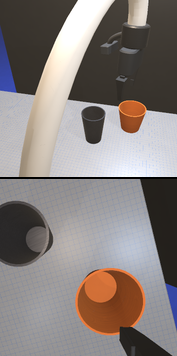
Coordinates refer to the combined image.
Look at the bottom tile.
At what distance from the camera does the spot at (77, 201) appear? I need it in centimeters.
27 cm.

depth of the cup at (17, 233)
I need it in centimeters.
23 cm.

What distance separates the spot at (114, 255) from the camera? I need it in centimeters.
28 cm.

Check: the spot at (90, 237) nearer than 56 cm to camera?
Yes.

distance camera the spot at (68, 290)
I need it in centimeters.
29 cm.

